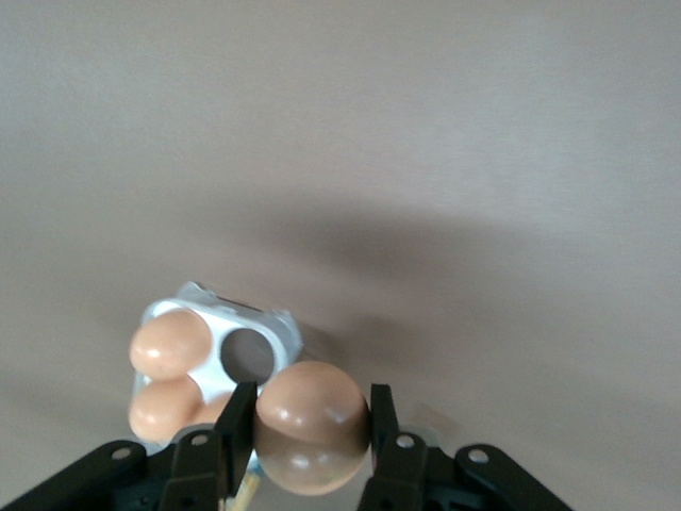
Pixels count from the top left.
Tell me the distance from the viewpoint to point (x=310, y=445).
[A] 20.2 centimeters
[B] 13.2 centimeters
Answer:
B
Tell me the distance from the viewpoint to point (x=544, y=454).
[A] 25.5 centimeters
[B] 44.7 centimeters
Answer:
A
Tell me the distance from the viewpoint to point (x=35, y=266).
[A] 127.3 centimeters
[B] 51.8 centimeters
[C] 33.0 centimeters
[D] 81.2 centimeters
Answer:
C
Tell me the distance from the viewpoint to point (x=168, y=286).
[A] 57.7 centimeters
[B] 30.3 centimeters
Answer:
B
